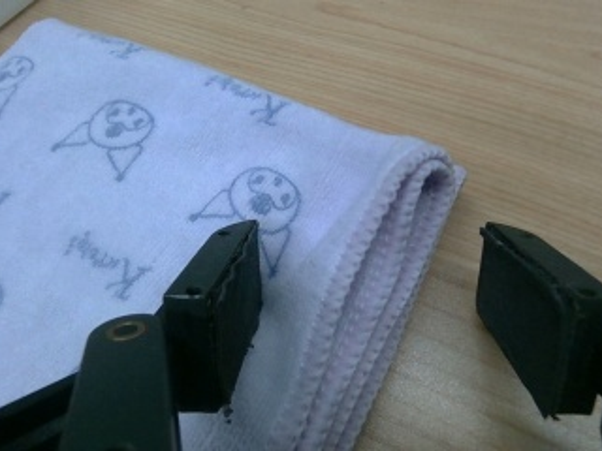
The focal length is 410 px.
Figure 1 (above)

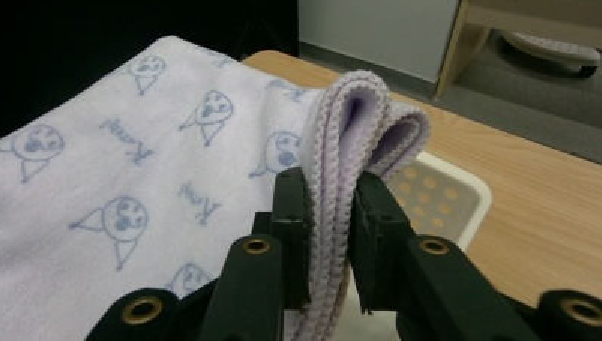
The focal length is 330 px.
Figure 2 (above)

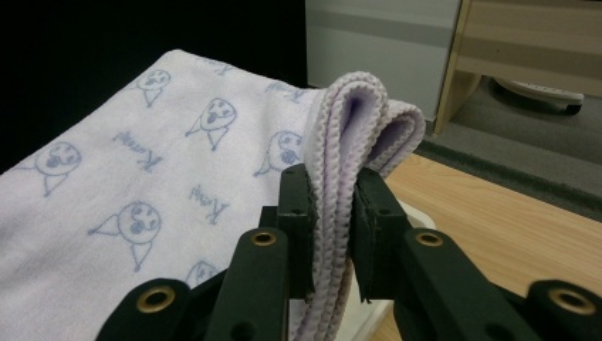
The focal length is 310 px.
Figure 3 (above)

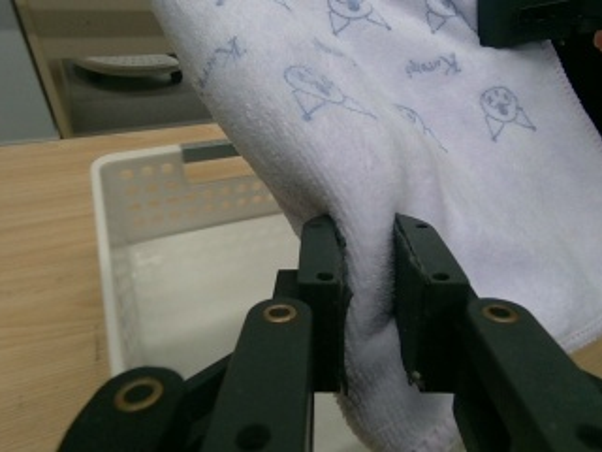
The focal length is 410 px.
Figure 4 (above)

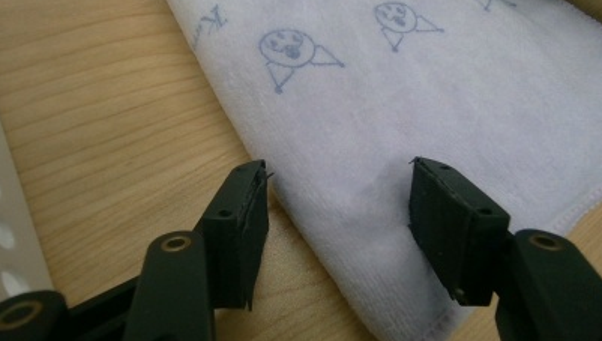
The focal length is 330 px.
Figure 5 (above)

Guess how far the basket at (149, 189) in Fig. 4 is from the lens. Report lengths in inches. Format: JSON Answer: {"estimate_in": 13.3}
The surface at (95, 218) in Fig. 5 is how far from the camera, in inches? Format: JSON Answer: {"estimate_in": 4.2}
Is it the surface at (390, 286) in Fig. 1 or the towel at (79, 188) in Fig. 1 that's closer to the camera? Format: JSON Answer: {"estimate": "surface at (390, 286) in Fig. 1"}
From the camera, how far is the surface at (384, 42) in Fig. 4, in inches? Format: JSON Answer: {"estimate_in": 6.6}
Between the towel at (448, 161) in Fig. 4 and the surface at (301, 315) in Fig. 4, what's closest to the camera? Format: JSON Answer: {"estimate": "surface at (301, 315) in Fig. 4"}
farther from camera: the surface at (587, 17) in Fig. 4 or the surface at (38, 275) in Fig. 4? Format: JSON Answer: {"estimate": "surface at (38, 275) in Fig. 4"}
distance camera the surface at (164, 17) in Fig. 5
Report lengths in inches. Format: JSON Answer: {"estimate_in": 5.9}
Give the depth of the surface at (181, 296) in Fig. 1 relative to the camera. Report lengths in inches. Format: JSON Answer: {"estimate_in": 2.5}
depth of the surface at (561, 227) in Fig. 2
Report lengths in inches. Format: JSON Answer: {"estimate_in": 10.7}
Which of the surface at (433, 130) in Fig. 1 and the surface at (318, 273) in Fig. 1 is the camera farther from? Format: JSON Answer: {"estimate": "surface at (433, 130) in Fig. 1"}
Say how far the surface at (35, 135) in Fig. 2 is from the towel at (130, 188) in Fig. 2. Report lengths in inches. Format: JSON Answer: {"estimate_in": 2.0}
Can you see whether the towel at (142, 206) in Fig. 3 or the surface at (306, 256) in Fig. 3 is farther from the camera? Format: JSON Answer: {"estimate": "towel at (142, 206) in Fig. 3"}
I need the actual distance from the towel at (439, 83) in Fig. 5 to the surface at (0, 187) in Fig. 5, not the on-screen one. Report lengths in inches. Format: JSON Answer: {"estimate_in": 5.6}
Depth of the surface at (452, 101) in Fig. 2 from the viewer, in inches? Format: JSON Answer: {"estimate_in": 53.4}
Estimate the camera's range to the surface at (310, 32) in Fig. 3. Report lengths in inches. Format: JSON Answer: {"estimate_in": 57.7}
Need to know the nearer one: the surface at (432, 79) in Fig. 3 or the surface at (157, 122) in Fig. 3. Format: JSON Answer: {"estimate": "surface at (157, 122) in Fig. 3"}
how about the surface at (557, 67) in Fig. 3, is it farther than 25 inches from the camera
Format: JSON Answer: {"estimate": true}
